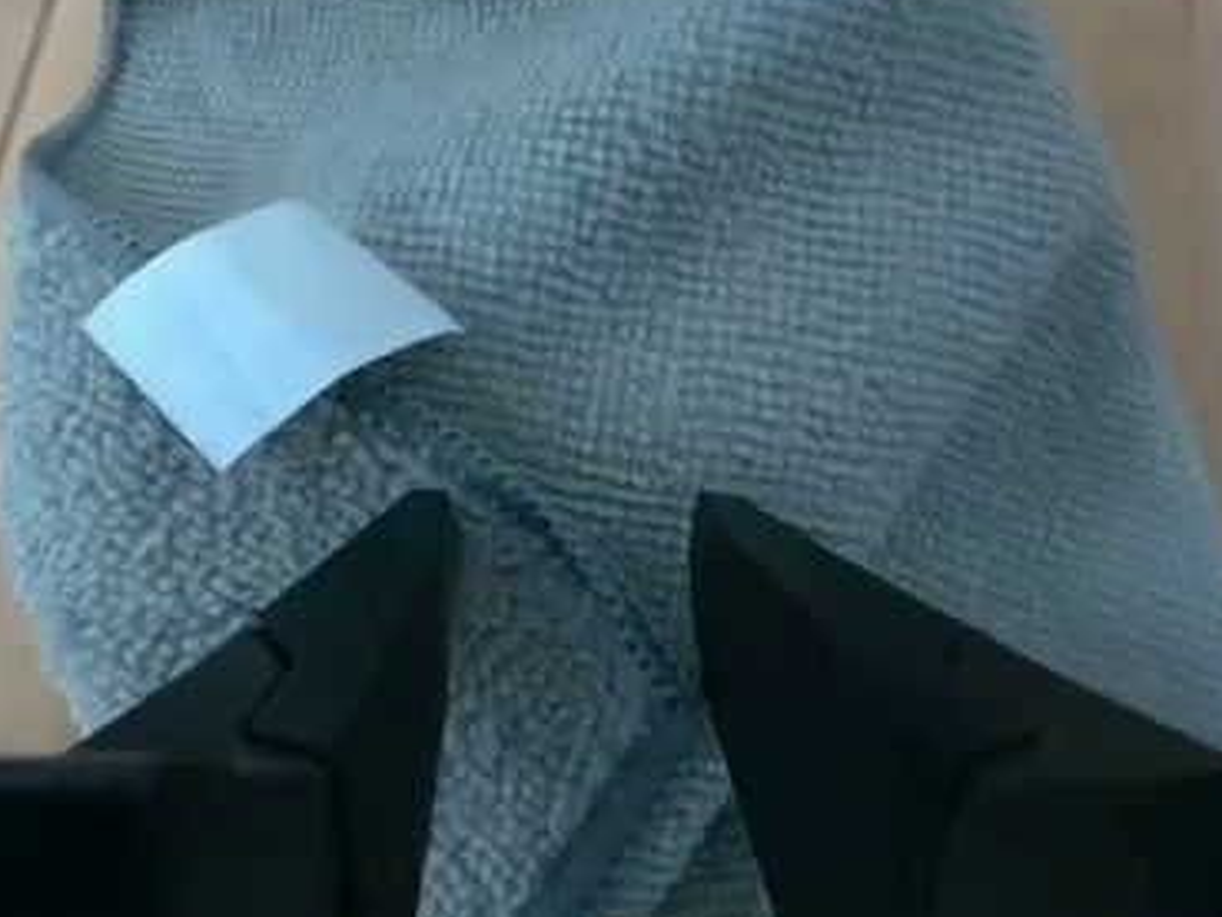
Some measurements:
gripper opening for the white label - 3 centimeters.
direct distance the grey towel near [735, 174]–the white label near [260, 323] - 6 centimeters.
